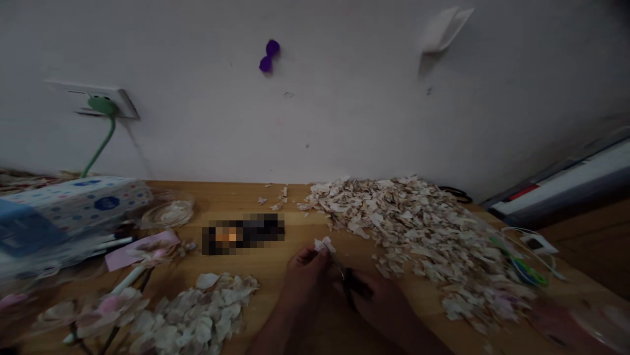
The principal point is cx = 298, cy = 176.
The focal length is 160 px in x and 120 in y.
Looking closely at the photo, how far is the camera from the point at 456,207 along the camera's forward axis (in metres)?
0.46

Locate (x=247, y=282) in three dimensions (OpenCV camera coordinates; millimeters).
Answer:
(-91, 248, 276)

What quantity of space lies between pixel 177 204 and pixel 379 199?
55.6cm

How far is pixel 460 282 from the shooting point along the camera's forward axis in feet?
1.03

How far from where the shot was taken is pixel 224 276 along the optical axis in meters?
0.28

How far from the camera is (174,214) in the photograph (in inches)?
14.79

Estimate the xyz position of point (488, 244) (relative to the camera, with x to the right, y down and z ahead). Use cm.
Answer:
(47.6, 22.3, 39.2)

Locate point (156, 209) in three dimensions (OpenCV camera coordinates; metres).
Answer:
(-0.342, 0.102, 0.375)

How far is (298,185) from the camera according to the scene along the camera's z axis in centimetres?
54.0

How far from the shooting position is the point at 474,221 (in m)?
0.42

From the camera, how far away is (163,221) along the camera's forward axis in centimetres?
36.1

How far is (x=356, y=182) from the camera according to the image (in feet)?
1.83

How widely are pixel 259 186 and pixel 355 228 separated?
329mm

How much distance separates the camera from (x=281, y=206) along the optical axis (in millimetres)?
447
